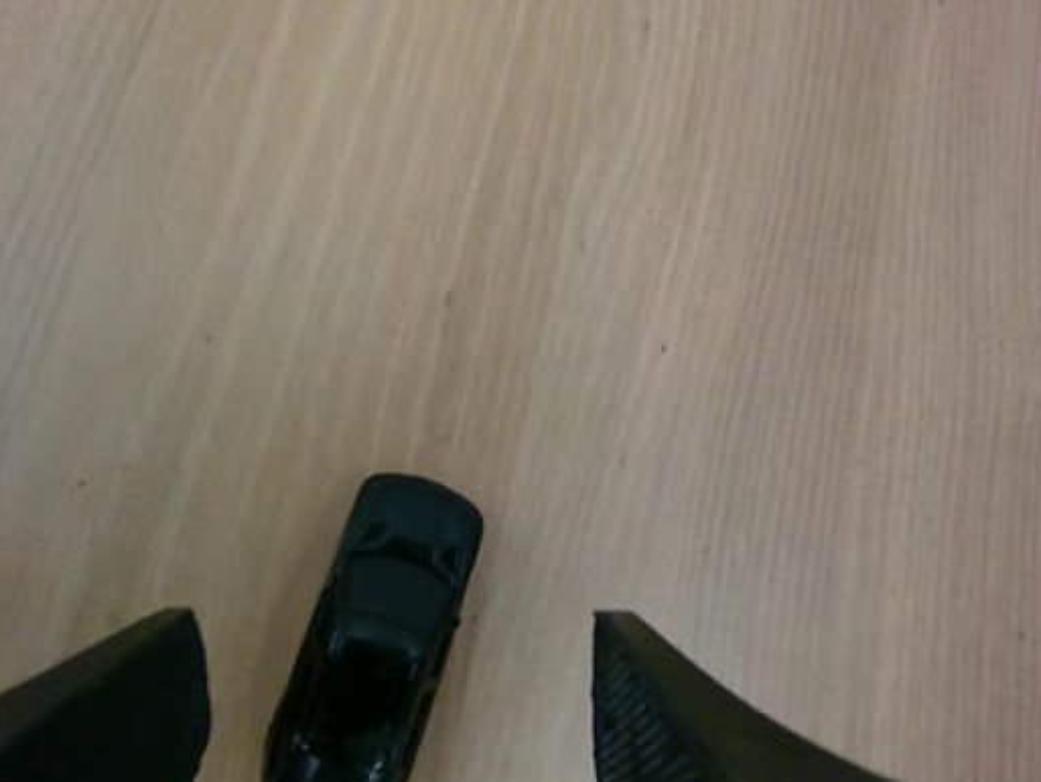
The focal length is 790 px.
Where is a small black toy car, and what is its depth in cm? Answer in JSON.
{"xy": [378, 653], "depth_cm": 14.5}
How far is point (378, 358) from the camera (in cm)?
17.8
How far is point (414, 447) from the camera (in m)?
0.176
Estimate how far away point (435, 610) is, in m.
0.151
